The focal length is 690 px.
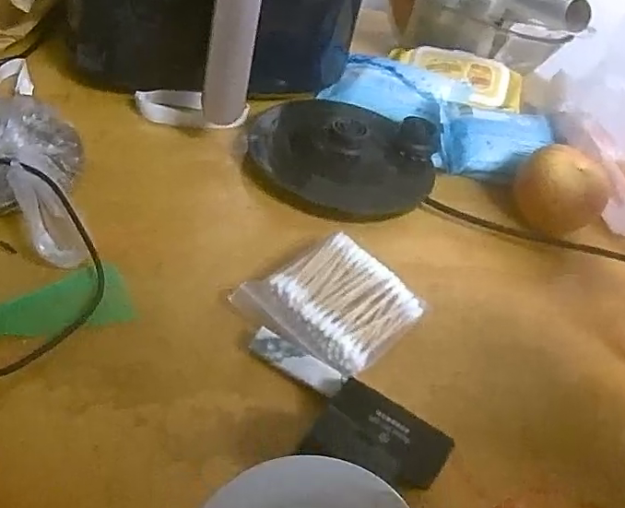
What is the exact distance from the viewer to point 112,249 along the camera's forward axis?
43.4 cm

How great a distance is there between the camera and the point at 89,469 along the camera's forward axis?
1.046 feet

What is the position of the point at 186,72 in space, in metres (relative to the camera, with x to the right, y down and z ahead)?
(-0.103, -0.153, 0.552)

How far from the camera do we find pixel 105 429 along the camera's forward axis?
338 millimetres

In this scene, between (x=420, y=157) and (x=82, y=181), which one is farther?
(x=420, y=157)

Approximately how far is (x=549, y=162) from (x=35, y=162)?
0.383 m

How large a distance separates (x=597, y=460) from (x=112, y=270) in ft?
1.084

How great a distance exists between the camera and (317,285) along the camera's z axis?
0.415 m

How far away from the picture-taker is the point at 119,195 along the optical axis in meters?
0.475

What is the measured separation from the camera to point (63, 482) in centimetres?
31.0

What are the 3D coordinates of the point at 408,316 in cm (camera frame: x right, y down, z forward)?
(6.1, 3.9, 43.0)

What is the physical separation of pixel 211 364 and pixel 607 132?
402 millimetres

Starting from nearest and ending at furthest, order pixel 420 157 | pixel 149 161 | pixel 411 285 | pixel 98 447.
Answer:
pixel 98 447
pixel 411 285
pixel 149 161
pixel 420 157

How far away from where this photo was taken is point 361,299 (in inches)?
16.44

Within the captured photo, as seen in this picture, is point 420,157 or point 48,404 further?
point 420,157

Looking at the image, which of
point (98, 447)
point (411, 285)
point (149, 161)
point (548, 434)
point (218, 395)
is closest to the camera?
point (98, 447)

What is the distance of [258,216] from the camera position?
0.487 meters

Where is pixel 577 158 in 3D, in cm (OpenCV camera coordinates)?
(21.4, -8.4, 52.9)

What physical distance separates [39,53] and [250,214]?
0.974ft

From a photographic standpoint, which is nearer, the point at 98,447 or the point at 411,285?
the point at 98,447

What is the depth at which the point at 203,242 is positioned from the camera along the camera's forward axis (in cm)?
45.5

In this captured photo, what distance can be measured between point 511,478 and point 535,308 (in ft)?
0.505

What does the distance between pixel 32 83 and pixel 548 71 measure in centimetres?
51.6
